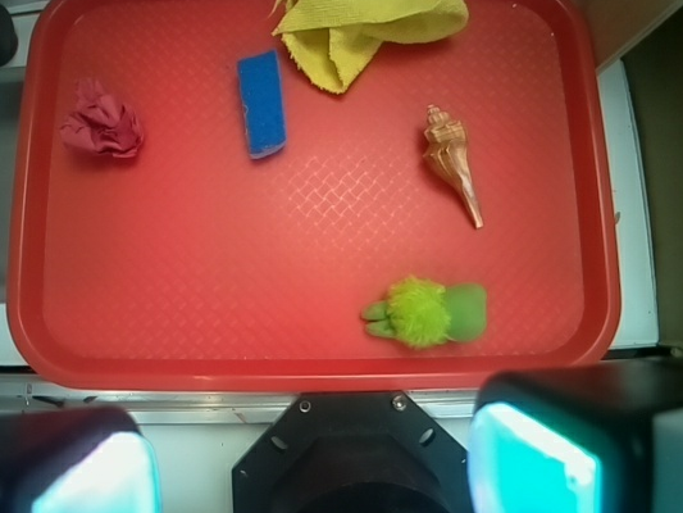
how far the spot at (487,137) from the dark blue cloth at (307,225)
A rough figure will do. No dark blue cloth in view
Now find how far the spot at (177,167) is from the red paper at (99,123). A rough figure will do. About 5 cm
Where in the image do you see the tray, and how far from the camera (in centimeters)? (30,272), 26 cm
